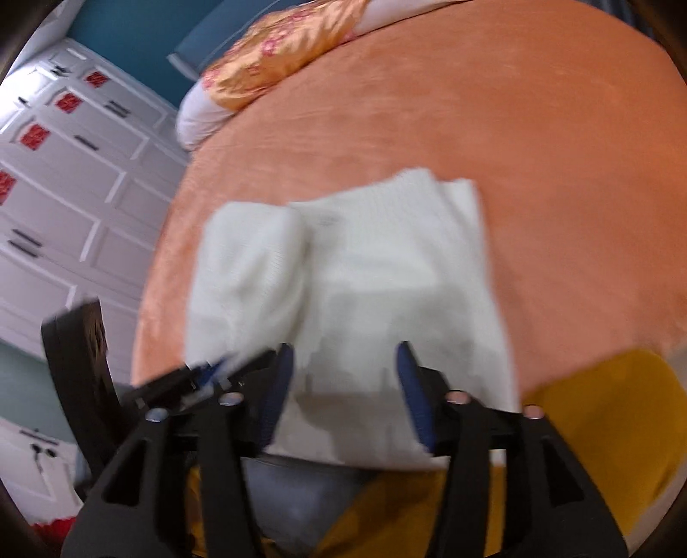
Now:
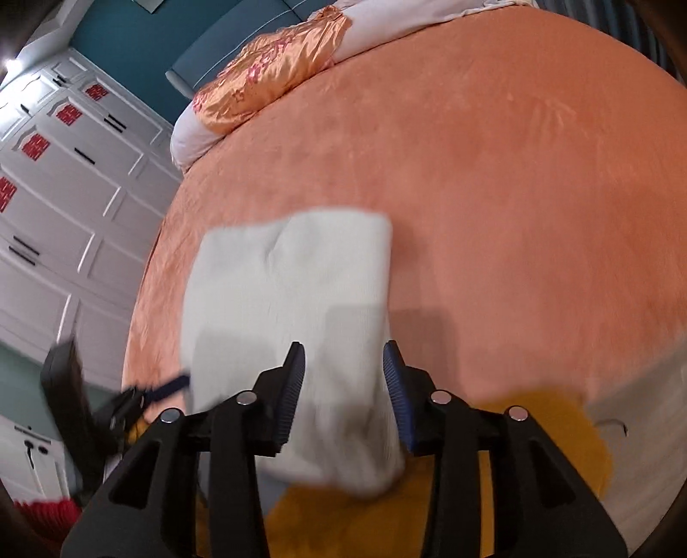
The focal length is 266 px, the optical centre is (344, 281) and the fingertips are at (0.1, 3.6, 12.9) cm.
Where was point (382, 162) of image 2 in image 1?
[446, 121]
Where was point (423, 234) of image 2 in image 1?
[513, 191]
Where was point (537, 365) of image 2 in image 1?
[632, 328]
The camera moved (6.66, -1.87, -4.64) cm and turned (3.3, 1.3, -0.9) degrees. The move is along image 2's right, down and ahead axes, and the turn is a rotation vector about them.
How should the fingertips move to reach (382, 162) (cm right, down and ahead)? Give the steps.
Match in image 1: (446, 121)
Lens distortion: too large to triangulate
Depth ≈ 31.1 cm
Right of the camera ≈ 4.9 cm
Down from the camera ≈ -15.2 cm
From the fingertips = (right, down, depth) - fingertips = (4.9, -15.2, 31.1) - (0.1, 3.6, 12.9) = (4.8, -18.8, 18.2) cm
Between the fingers? no
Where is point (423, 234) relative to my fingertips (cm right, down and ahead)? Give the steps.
Match in image 1: (513, 191)
Lens distortion: too large to triangulate
Depth ≈ 24.4 cm
Right of the camera ≈ 7.6 cm
Down from the camera ≈ -4.6 cm
From the fingertips = (right, down, depth) - fingertips = (7.6, -4.6, 24.4) - (0.1, 3.6, 12.9) = (7.5, -8.2, 11.5) cm
Between the fingers? no
